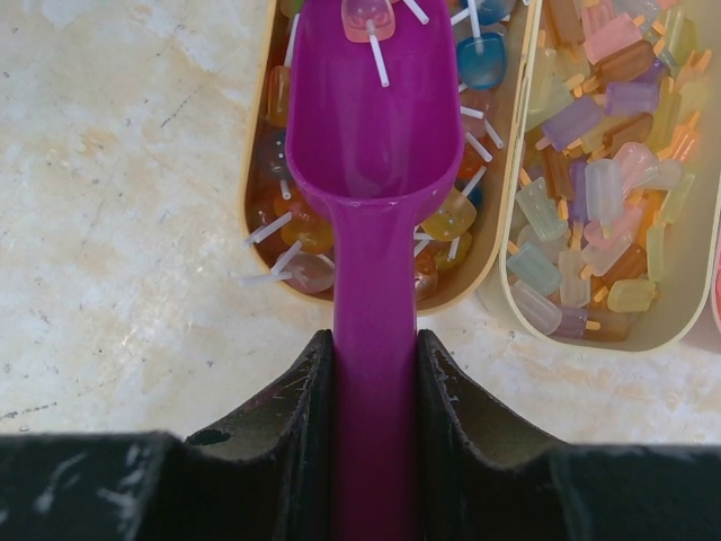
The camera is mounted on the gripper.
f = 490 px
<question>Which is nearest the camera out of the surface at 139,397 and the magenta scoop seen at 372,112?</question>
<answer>In the comparison between the surface at 139,397 and the magenta scoop seen at 372,112, the closer to the camera is the magenta scoop seen at 372,112.</answer>
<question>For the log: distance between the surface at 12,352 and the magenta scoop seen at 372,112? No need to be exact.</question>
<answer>Straight-line distance, the surface at 12,352 to the magenta scoop seen at 372,112: 177 mm.</answer>
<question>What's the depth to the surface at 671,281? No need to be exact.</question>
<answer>The distance between the lens and the surface at 671,281 is 219 mm.</answer>
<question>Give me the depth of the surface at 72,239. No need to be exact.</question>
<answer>From the lens, the surface at 72,239 is about 212 mm away.</answer>
